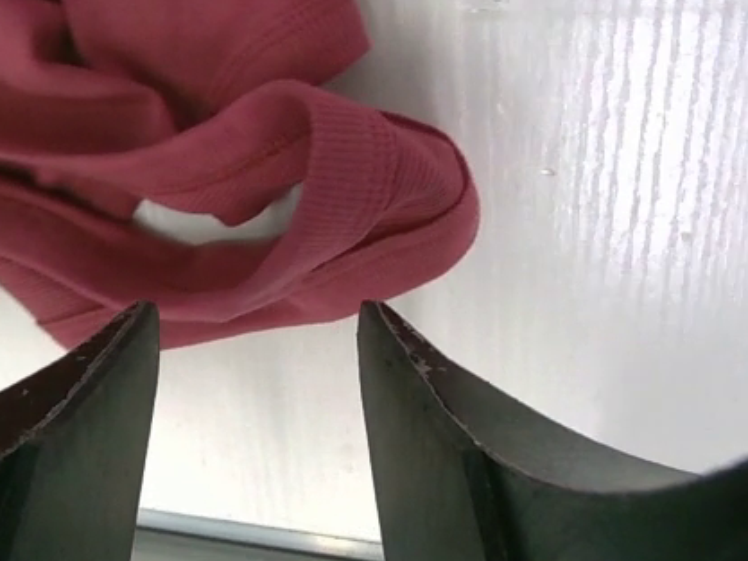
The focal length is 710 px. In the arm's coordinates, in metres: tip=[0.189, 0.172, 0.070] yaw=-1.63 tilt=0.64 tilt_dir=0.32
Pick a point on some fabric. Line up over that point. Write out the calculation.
Fabric: at (9, 13)
Where the gripper would land: (279, 280)
Error right in the image: about -0.072 m
Error up in the image: about 0.061 m
Image right, in the arm's axes = (cos(yaw), sin(yaw)) = (cos(-1.63), sin(-1.63)) = (-0.059, -0.998)
Image up, in the arm's axes = (-sin(yaw), cos(yaw)) = (0.998, -0.059)
Move = error right * image right + error up * image up = -0.072 * (-0.059, -0.998) + 0.061 * (0.998, -0.059) = (0.065, 0.068) m
New position = tip + move = (0.189, 0.172) + (0.065, 0.068) = (0.254, 0.240) m
Length of the move = sqrt(0.065^2 + 0.068^2) = 0.094 m
Lined up already (within 0.02 m)? 0.094 >= 0.02, so no
